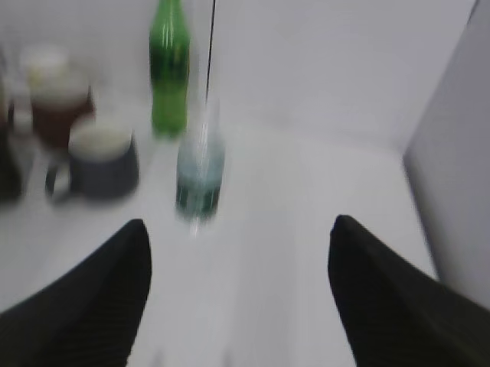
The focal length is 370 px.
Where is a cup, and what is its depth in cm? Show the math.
Pixel: (99, 170)
Endpoints: (89, 123), (93, 199)
Size in the image = sqrt((93 - 89)^2 + (199 - 123)^2) = 76 px
Actual size: about 9.5 cm
Depth = focal length * actual size / size in the image = 370 * 9.5 / 76 = 46.2 cm
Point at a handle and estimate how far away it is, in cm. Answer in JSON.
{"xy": [58, 177], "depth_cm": 48.7}
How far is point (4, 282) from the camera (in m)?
0.399
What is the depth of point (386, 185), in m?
0.587
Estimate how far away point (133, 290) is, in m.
0.102
